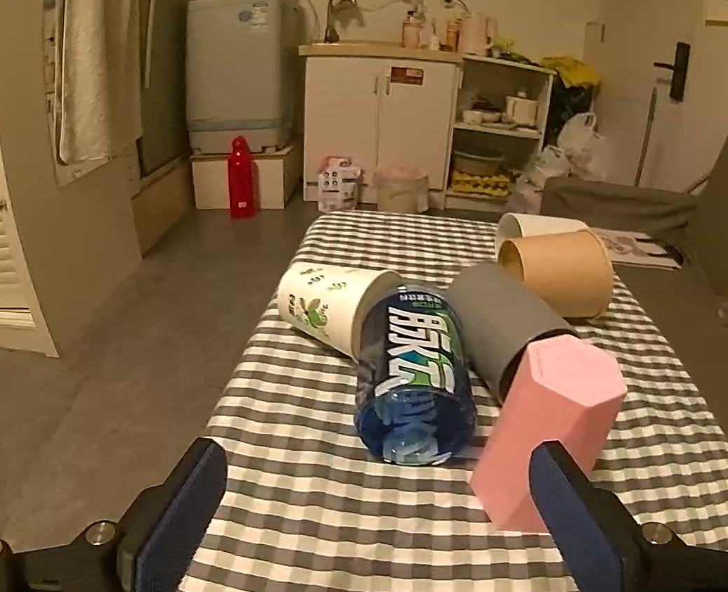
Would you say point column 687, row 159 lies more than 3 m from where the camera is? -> No
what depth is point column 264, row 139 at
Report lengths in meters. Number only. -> 1.90
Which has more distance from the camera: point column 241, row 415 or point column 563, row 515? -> point column 241, row 415
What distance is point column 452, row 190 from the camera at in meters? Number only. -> 2.10
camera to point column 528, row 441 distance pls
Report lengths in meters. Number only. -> 0.18
